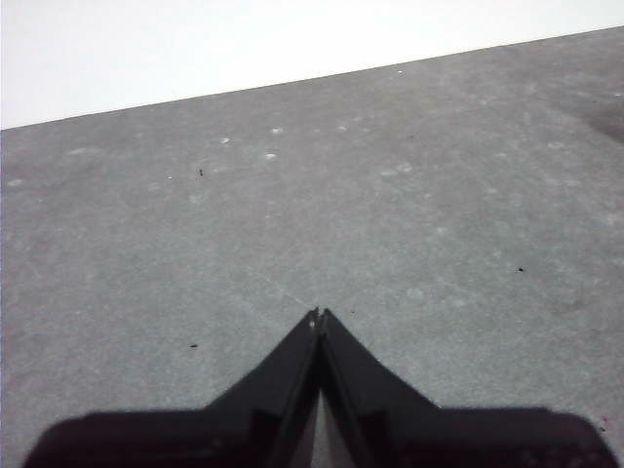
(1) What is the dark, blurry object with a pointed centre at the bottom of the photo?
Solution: A gripper
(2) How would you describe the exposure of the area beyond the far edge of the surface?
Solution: Very bright and washed out
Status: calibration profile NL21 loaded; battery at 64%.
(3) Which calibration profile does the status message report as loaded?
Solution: NL21
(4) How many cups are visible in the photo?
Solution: There are no cups visible in the photo.
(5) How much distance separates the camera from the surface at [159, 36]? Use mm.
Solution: 652
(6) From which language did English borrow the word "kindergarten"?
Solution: English borrowed the word "kindergarten" from German.
